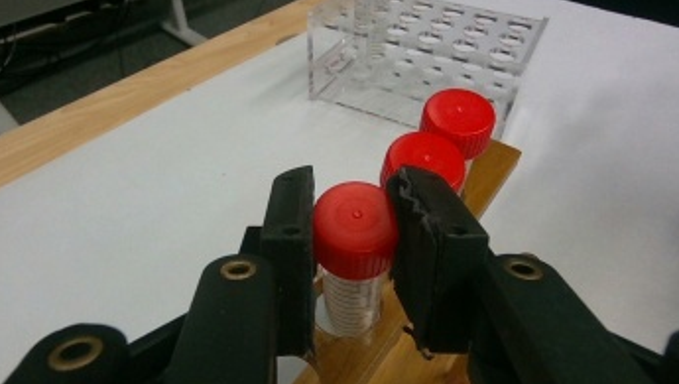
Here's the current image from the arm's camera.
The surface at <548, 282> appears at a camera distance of 6.9 centimetres.
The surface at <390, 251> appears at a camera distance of 8.4 centimetres.
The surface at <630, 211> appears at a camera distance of 28.1 centimetres.
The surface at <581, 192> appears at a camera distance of 29.2 centimetres.
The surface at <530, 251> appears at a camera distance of 25.7 centimetres.
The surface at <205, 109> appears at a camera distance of 34.7 centimetres.
